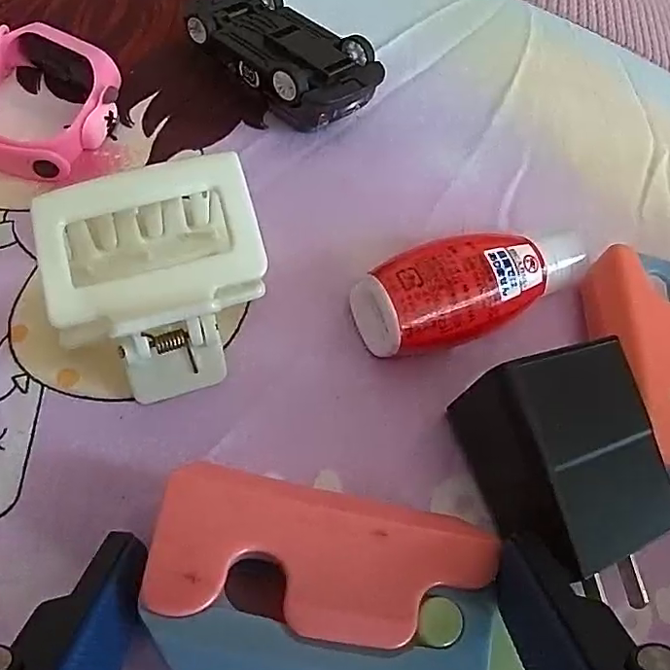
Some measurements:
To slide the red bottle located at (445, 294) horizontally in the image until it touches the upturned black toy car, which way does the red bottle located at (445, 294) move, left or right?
Left

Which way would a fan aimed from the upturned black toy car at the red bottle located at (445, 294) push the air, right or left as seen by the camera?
Right

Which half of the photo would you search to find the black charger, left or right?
Right

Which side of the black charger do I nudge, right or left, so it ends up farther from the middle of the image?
Left

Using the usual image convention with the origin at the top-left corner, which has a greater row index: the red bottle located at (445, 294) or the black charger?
The black charger

